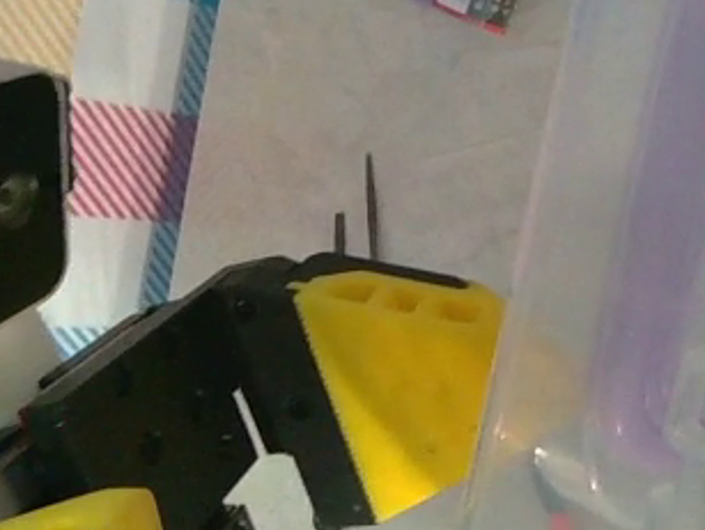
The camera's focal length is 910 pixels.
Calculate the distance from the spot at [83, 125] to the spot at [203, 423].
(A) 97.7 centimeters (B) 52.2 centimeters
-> B
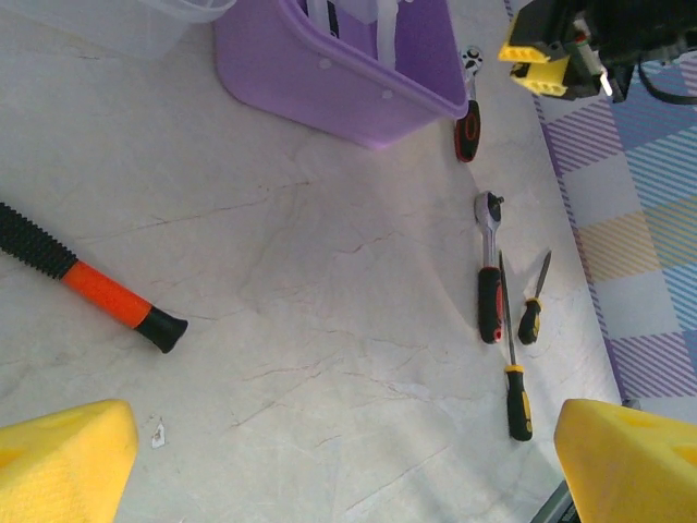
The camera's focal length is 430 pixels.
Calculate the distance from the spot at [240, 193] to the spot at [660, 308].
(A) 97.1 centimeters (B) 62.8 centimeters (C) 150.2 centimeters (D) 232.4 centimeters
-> B
